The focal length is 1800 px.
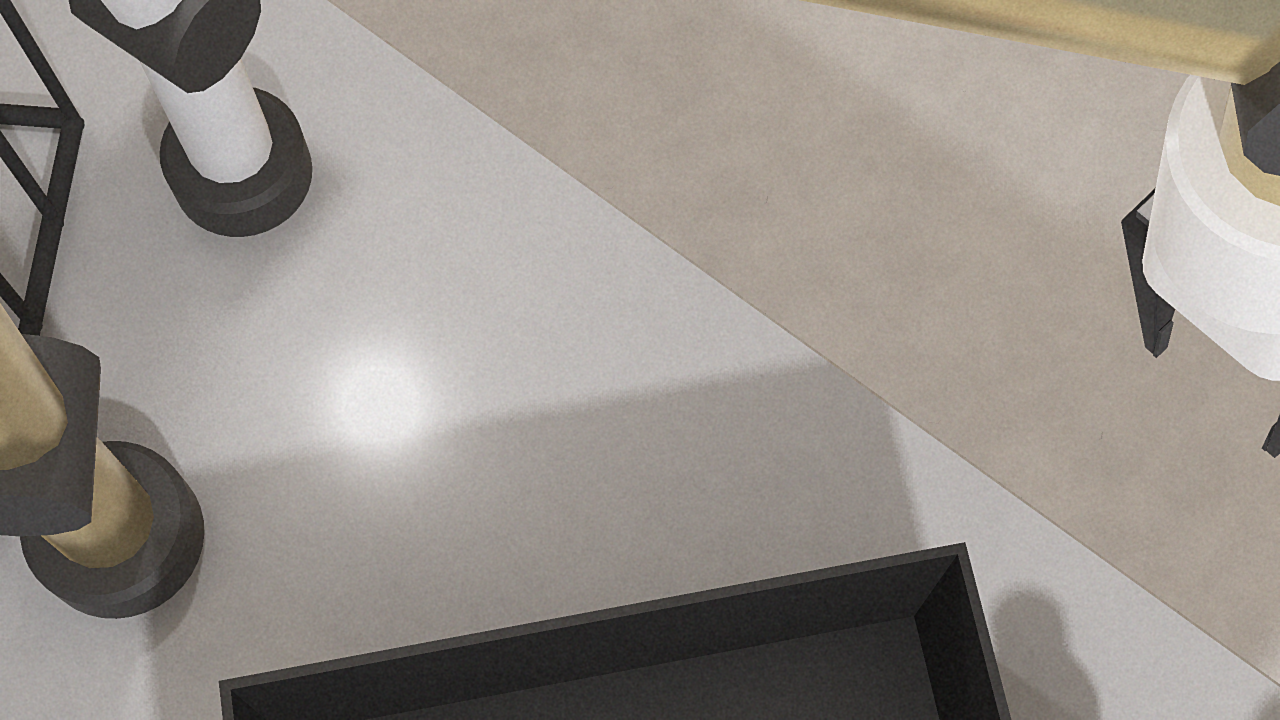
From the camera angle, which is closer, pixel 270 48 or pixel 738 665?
pixel 738 665

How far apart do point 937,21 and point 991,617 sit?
49.3 cm

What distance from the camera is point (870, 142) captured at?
1.651 m

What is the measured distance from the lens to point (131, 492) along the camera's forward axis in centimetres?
77.5

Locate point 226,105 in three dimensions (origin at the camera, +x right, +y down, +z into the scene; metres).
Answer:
(-0.185, -0.114, 0.807)

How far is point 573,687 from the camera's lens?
0.819 metres

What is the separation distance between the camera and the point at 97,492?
28.91 inches

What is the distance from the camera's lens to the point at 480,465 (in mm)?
858

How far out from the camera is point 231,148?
2.758 ft

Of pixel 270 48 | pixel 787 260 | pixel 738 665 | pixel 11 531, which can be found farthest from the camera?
pixel 787 260

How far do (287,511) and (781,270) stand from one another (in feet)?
2.707

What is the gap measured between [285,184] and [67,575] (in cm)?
21.1

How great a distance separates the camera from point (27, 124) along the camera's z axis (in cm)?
91.1

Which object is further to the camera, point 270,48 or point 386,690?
point 270,48

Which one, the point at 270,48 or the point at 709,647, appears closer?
the point at 709,647

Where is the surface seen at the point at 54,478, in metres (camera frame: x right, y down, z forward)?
(-0.218, 0.044, 0.672)

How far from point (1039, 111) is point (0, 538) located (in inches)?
43.41

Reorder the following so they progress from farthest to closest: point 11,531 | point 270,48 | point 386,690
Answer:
point 270,48 > point 386,690 > point 11,531

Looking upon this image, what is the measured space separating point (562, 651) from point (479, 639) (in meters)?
0.056

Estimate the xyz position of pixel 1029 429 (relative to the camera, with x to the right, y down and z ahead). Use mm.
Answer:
(336, 60, 1556)

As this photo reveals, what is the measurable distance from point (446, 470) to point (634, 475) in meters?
0.089

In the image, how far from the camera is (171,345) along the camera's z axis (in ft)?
2.881

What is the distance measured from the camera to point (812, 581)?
71.8 centimetres
